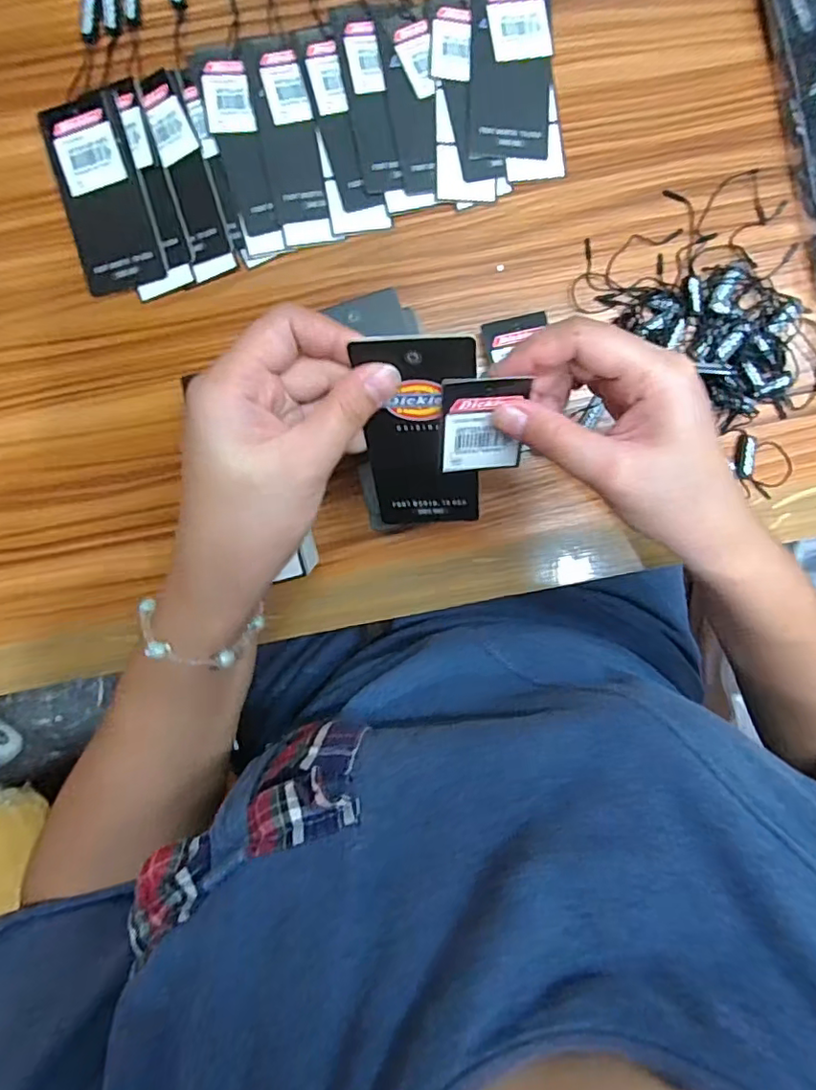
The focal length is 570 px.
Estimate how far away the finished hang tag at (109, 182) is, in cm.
33.0
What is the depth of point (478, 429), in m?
0.243
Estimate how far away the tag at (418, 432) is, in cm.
25.1
